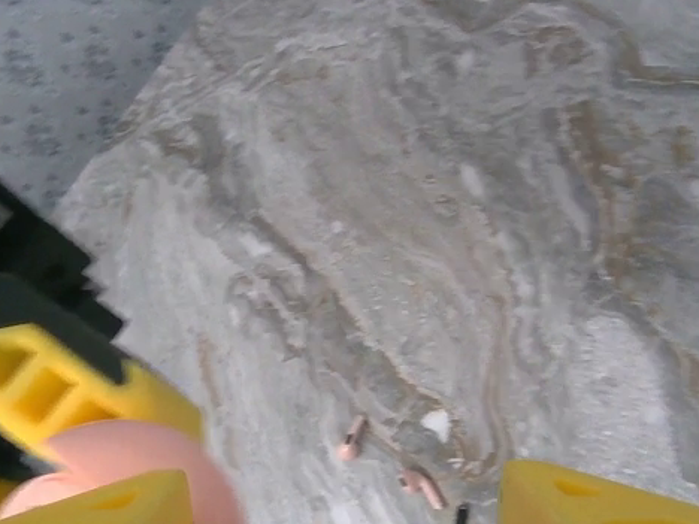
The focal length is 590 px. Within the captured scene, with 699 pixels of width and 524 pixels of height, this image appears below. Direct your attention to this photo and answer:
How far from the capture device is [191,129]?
0.616m

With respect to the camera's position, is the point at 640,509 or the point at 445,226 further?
the point at 445,226

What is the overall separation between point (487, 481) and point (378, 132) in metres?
0.289

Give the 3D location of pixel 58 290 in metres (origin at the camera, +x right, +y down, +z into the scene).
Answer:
(-0.082, 0.008, 0.163)

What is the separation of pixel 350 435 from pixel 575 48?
1.078 ft

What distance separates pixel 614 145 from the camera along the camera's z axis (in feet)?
1.305

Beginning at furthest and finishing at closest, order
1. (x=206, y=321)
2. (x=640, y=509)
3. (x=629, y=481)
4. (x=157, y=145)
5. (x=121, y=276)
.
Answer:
(x=157, y=145) → (x=121, y=276) → (x=206, y=321) → (x=629, y=481) → (x=640, y=509)

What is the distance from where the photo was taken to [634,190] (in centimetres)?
38.1

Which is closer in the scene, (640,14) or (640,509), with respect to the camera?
(640,509)

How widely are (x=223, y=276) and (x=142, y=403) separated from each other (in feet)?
1.327

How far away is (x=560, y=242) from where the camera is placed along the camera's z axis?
39.0cm

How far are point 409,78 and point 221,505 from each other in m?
0.451

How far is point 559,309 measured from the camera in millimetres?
375

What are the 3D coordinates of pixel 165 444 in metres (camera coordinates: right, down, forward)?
(-0.035, 0.034, 0.108)

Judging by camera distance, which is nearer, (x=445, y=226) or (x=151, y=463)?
(x=151, y=463)

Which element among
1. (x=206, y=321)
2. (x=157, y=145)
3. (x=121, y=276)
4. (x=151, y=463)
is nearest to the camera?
(x=151, y=463)

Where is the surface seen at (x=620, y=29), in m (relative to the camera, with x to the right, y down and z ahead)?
(0.197, -0.170, 0.428)

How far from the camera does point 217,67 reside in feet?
2.076

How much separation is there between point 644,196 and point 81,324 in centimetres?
35.7

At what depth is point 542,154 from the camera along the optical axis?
42.0 centimetres

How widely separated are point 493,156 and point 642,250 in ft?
0.417

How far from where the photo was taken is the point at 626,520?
70mm

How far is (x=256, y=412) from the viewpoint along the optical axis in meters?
0.451
